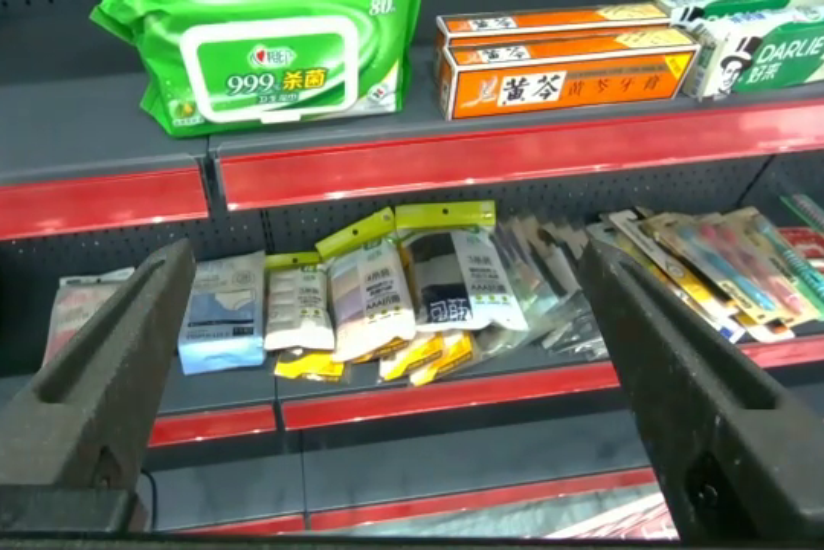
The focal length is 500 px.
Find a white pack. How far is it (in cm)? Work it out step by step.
Pixel: (298, 320)
Endpoints: (268, 302), (327, 300)
Apparent size = √((327 - 268)² + (302 - 300)²) = 59 px
Real size ≈ 8.7 cm
Depth = focal length × real size / apparent size = 500 × 8.7 / 59 = 73.7 cm
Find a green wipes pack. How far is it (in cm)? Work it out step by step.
Pixel: (254, 61)
Endpoints: (147, 68), (408, 68)
Apparent size = 408 - 147 = 261 px
Real size ≈ 18.5 cm
Depth = focal length × real size / apparent size = 500 × 18.5 / 261 = 35.4 cm
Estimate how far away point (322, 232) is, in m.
0.793
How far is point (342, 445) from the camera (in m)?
1.003
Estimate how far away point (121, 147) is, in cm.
38.3
